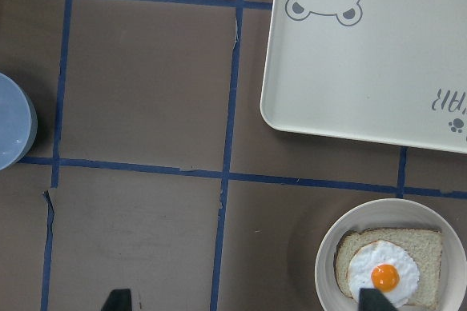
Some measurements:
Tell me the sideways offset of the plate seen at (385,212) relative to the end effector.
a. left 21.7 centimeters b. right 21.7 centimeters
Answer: b. right 21.7 centimeters
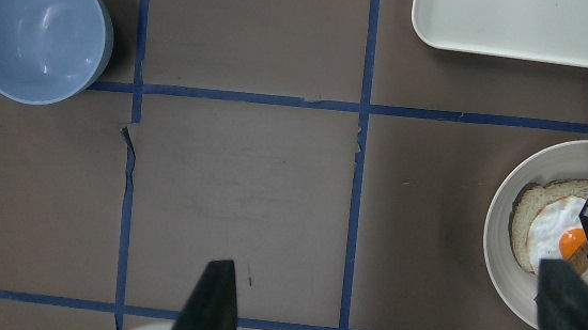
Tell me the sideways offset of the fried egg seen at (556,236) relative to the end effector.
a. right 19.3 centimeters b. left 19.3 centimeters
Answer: a. right 19.3 centimeters
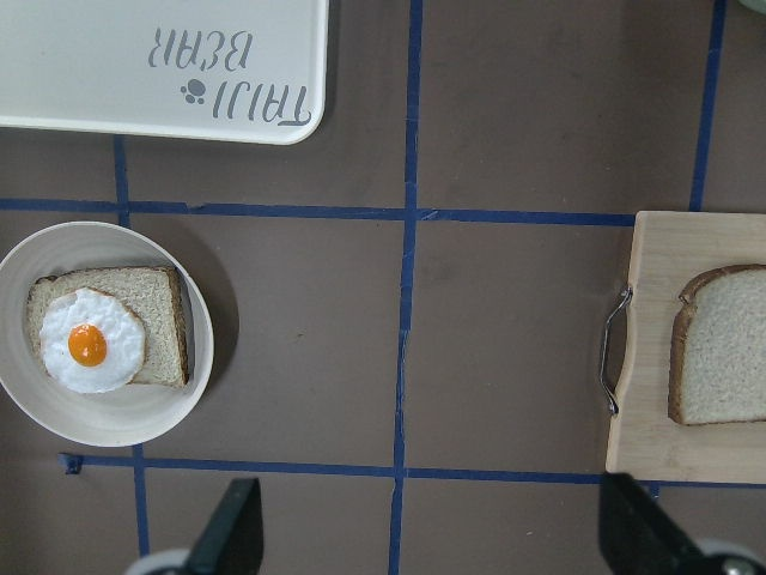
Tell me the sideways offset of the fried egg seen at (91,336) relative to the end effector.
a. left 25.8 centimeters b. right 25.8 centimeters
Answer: a. left 25.8 centimeters
